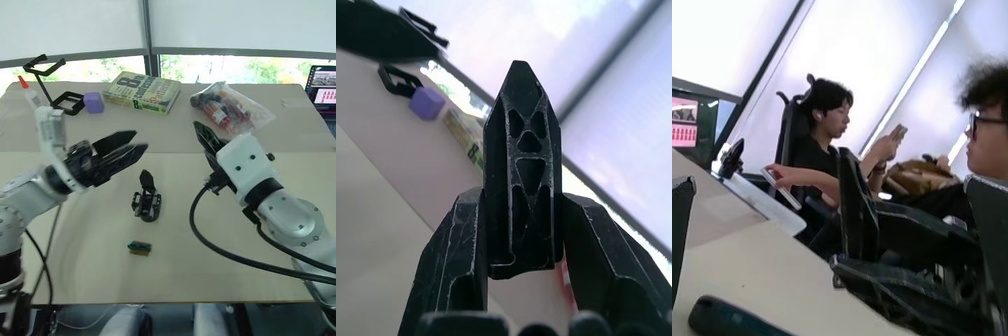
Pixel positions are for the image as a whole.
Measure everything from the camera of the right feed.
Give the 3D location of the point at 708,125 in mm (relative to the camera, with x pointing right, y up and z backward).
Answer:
(-379, 124, -1131)

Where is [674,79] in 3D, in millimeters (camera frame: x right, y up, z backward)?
(-480, 258, -1127)

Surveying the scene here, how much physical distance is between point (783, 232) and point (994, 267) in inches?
25.63

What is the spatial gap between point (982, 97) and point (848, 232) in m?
0.748

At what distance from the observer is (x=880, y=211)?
20.9 centimetres

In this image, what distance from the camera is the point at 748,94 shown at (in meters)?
1.449

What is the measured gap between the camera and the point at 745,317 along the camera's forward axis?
0.374 metres

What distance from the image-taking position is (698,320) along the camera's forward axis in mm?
366

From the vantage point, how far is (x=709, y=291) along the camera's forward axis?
436 millimetres

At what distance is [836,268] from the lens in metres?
0.183

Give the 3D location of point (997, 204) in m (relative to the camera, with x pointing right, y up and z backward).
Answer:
(0.035, -0.008, -0.095)

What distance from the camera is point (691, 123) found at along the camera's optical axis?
1.059m

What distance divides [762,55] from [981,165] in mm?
891

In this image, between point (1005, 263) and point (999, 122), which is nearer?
point (1005, 263)

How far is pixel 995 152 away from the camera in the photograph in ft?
2.797

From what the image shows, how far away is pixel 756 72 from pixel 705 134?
40.7 cm

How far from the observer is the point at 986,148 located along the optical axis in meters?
0.861

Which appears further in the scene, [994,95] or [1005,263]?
[994,95]

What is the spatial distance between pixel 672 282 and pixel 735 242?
511mm

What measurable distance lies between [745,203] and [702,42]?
25.84 inches
